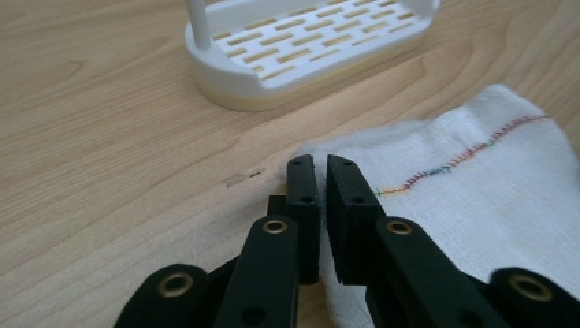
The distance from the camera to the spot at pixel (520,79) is 7.4 inches.
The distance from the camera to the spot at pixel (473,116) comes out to 6.5 inches.
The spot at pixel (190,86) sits 6.5 inches from the camera.
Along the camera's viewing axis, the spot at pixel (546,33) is 8.8 inches out.
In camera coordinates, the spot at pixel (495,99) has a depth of 6.9 inches.
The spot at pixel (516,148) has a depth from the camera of 6.1 inches.
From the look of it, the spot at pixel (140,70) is 6.6 inches from the camera.
